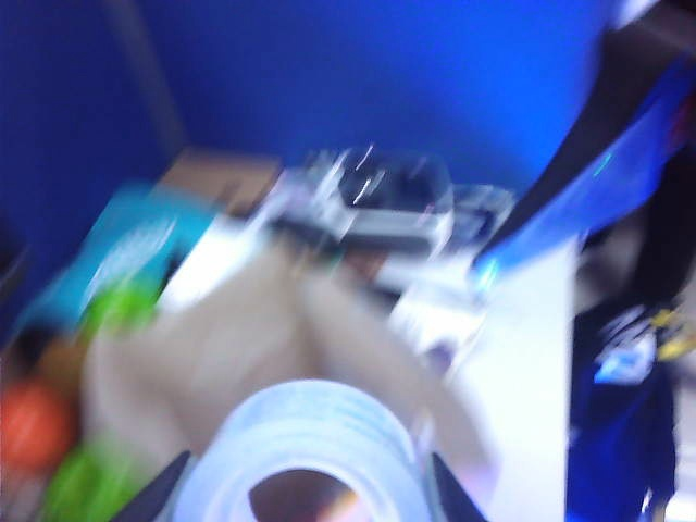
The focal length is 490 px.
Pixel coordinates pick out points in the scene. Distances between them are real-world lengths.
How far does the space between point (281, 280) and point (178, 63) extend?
548 millimetres

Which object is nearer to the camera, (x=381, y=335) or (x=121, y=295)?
(x=381, y=335)

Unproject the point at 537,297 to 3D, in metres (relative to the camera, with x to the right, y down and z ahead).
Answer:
(0.200, 0.039, 0.547)

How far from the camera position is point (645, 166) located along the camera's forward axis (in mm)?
146

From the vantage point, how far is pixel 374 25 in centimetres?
55.9

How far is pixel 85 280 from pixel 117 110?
24.8 cm

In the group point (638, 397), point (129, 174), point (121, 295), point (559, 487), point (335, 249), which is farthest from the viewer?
point (638, 397)

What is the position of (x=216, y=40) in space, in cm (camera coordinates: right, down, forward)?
(-18.1, -28.7, 64.2)

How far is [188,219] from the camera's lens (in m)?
0.63

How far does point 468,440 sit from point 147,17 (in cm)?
67.7

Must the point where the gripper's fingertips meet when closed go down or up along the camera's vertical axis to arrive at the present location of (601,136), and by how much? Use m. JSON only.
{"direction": "up", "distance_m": 0.074}

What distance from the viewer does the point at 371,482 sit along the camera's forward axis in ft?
0.28

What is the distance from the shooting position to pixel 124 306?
1.561 feet

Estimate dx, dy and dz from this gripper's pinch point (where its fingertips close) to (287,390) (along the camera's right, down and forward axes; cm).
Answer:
(-0.4, -1.3, 0.2)

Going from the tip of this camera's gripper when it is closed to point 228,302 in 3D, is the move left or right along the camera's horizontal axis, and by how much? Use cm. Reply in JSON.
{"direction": "left", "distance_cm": 5.7}

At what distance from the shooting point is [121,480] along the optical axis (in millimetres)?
406

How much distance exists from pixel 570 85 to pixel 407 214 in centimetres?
22.1

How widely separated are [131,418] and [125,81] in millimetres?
593

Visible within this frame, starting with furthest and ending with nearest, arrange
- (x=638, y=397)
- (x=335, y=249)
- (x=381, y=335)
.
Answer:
(x=638, y=397) > (x=335, y=249) > (x=381, y=335)

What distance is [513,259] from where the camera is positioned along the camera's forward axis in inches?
5.95

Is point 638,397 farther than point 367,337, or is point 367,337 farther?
point 638,397

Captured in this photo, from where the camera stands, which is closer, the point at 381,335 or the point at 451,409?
the point at 451,409

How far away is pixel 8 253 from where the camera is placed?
1.355 ft

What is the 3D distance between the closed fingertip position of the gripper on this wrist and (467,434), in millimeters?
137

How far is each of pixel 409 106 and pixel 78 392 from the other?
1.542 ft

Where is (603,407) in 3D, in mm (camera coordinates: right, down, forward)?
(414, 244, 837)

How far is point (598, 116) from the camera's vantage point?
0.14 meters
